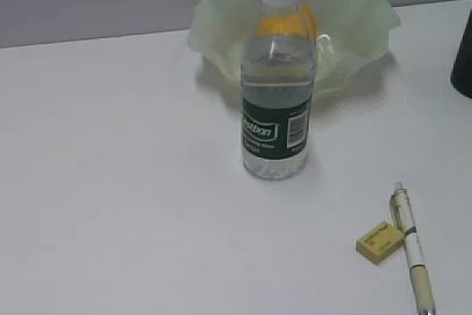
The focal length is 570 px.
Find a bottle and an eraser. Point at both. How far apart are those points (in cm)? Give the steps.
Bottle: pixel (278, 65), depth ≈ 43.1 cm
Eraser: pixel (384, 239), depth ≈ 44.0 cm
Offset in the image plane ≈ 15.5 cm
Depth offset = 44.0 − 43.1 = 0.9 cm
Distance = √(offset in the image plane² + depth offset²) = √(15.5² + 0.9²) = 15.5 cm
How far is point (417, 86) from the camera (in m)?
0.585
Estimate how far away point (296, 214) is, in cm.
47.7
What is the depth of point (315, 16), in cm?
64.6
